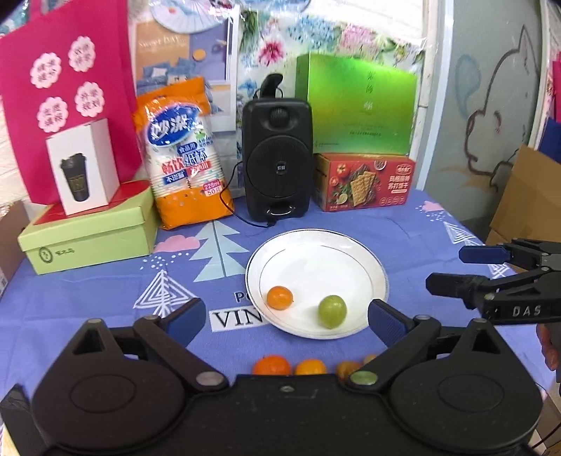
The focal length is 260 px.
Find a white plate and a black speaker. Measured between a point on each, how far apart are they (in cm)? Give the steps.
White plate: pixel (316, 263), depth: about 40.5 cm
Black speaker: pixel (277, 140), depth: about 40.8 cm
Difference in the image plane: about 21.0 cm
Depth difference = 40.8 - 40.5 = 0.3 cm
Straight-line distance = sqrt(difference in the image plane^2 + depth difference^2) = sqrt(21.0^2 + 0.3^2) = 21.0 cm
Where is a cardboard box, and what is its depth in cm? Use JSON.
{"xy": [345, 181], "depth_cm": 49.3}
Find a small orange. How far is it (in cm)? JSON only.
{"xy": [273, 364], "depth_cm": 24.2}
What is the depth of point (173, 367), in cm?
6.2
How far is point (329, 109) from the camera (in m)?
0.455
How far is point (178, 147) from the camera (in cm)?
39.8
